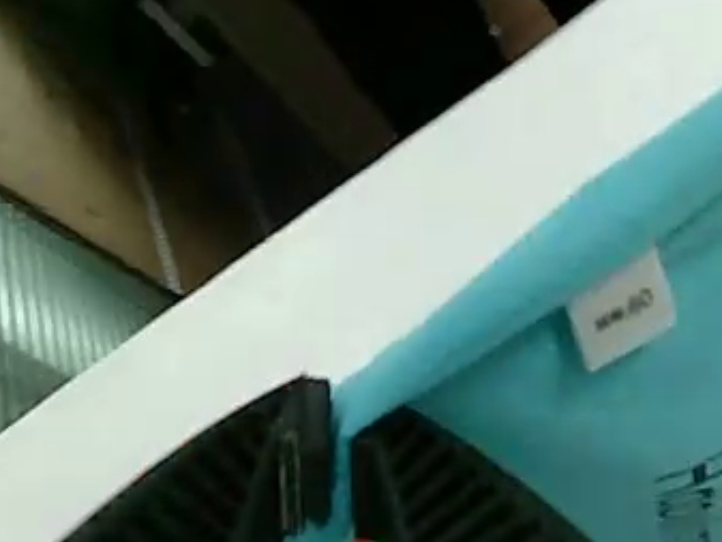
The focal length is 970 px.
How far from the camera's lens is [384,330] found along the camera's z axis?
535 millimetres

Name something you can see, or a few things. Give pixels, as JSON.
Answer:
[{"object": "little white tag", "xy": [620, 309]}]

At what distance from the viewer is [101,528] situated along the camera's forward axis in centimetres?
10.0

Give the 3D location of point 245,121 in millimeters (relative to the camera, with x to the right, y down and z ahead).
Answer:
(-293, -380, 2457)

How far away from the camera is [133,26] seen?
2702mm

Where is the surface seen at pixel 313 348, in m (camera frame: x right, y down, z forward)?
(-0.027, 0.044, 0.557)

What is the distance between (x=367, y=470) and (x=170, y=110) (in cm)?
267.8

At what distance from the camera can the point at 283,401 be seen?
12.9cm

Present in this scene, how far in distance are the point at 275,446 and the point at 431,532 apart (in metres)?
0.03

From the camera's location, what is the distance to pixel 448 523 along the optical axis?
104mm

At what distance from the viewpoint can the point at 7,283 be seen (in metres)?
1.59

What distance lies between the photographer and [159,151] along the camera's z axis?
97.12 inches

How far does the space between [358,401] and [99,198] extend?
1977 mm

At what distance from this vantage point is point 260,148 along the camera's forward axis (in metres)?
2.36
